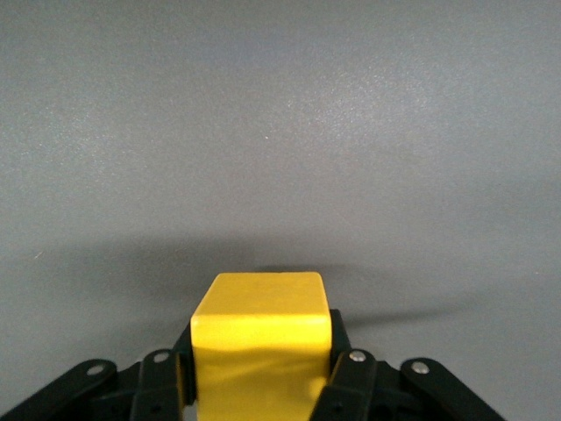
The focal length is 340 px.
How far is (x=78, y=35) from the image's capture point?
0.170m

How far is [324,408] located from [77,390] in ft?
0.238

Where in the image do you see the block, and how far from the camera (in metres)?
[262,325], 0.118 metres

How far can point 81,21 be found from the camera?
0.170m

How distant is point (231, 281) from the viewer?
0.500ft

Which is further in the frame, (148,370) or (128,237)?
(128,237)

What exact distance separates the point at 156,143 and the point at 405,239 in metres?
0.143

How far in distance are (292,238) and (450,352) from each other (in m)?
0.113

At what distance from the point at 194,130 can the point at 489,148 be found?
157 mm

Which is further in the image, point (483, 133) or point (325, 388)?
point (483, 133)

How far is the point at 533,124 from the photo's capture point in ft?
0.588

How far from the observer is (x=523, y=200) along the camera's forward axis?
7.24 inches

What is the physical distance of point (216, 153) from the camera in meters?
0.178

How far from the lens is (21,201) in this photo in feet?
0.589

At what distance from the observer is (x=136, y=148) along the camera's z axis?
177 mm

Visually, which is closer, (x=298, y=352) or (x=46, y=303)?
(x=298, y=352)

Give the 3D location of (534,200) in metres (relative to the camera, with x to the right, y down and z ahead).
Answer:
(0.138, -0.006, 0.184)

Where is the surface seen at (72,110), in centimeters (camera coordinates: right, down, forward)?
(-10.9, -5.2, 17.5)
